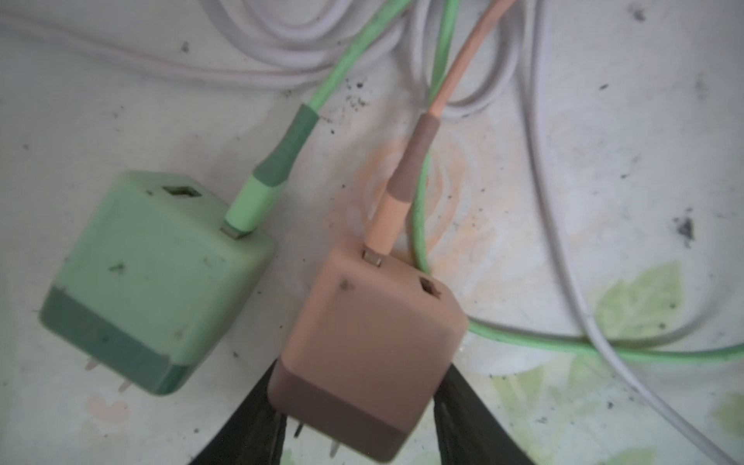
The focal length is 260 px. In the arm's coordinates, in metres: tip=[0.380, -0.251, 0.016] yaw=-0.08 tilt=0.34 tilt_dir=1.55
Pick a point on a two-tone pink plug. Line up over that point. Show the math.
Two-tone pink plug: pixel (371, 342)
Going straight down, the gripper lands at: (360, 375)
Gap right in the picture ~ 0.003 m
Gap up in the picture ~ 0.027 m
Picture right, in the arm's axes = (cos(yaw), sin(yaw)) = (cos(-0.08), sin(-0.08)) = (0.997, -0.080)
Picture up, in the arm's axes = (-sin(yaw), cos(yaw)) = (0.080, 0.997)
Move = gap right * picture right + gap up * picture up = 0.003 * (0.997, -0.080) + 0.027 * (0.080, 0.997) = (0.005, 0.027) m
New position = tip + move = (0.380, -0.251) + (0.005, 0.027) = (0.385, -0.224) m
Distance to move = sqrt(0.005**2 + 0.027**2) = 0.027 m
Already lined up (within 0.02 m)? 0.027 >= 0.02, so no
